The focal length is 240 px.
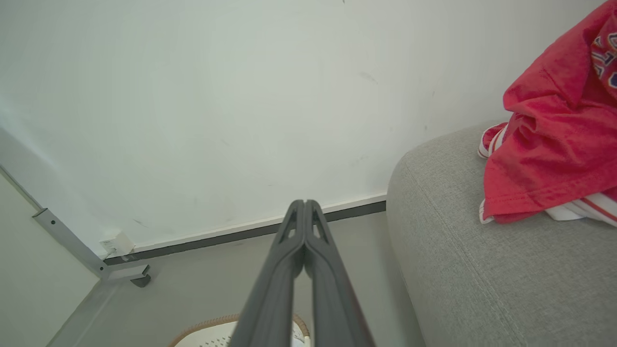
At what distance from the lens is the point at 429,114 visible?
61.0cm

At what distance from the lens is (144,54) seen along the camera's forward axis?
56.0 cm

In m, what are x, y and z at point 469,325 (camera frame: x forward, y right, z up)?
(0.208, 0.147, -0.122)

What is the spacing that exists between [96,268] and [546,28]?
1455 millimetres

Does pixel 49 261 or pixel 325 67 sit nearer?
pixel 325 67

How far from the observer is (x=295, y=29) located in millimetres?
520

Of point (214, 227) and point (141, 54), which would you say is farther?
point (214, 227)

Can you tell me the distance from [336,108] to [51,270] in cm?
97.7

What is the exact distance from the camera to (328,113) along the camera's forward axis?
62.1 centimetres

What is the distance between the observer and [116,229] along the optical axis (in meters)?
0.901

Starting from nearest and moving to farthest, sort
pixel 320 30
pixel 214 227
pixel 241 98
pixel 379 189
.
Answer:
1. pixel 320 30
2. pixel 241 98
3. pixel 379 189
4. pixel 214 227

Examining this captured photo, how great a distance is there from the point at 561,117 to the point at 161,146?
2.734 feet

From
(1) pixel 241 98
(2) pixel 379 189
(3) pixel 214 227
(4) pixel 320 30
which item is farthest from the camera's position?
(3) pixel 214 227

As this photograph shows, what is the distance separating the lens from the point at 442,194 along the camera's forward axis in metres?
0.303

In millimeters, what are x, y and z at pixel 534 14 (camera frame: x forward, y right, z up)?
(471, 490, 386)

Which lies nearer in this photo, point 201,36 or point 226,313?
point 201,36

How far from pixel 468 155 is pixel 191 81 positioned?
0.630 m

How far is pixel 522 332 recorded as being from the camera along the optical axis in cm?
16.9

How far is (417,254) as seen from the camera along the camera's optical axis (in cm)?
31.3

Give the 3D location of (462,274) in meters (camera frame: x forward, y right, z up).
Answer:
(0.231, 0.154, -0.083)

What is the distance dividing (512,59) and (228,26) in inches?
26.06

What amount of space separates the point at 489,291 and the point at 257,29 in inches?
24.54

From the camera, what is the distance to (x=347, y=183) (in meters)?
0.739
